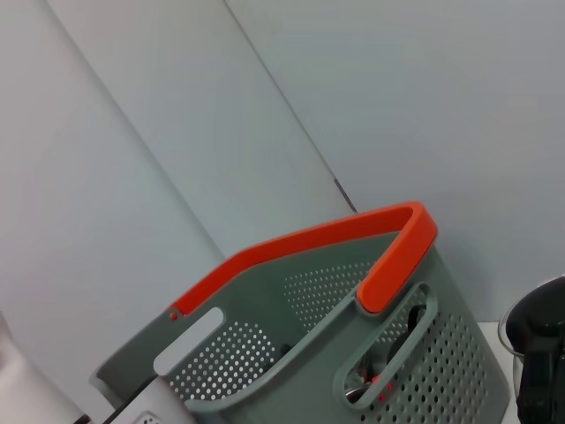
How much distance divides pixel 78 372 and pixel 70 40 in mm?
515

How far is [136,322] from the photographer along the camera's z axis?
2.901ft

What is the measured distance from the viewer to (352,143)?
566mm

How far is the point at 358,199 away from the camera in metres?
0.613

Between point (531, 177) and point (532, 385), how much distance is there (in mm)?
194

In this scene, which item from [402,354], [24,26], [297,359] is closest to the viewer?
[297,359]

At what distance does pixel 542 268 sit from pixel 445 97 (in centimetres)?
18.2

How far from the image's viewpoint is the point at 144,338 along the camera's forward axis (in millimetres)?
621

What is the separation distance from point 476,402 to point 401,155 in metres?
0.233

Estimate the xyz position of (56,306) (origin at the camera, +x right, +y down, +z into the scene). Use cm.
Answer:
(-35.2, 14.0, 82.3)

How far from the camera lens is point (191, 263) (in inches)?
36.99

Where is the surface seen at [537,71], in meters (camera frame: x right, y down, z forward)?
(0.182, -0.104, 0.394)

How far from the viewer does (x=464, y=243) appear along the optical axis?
542 mm

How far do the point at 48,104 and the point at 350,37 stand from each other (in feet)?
1.804

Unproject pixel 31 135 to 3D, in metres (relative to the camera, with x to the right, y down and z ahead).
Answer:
(-0.389, -0.119, 0.819)

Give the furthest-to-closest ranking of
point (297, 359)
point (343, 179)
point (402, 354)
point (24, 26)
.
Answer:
point (24, 26) > point (343, 179) > point (402, 354) > point (297, 359)

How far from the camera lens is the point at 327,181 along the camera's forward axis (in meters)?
0.632

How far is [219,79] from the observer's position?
0.656 m

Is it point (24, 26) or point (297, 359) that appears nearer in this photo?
point (297, 359)

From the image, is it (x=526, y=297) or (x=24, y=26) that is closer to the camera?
(x=526, y=297)

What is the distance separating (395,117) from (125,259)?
0.550 meters

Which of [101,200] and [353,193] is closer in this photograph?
[353,193]

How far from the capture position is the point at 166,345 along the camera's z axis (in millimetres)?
634
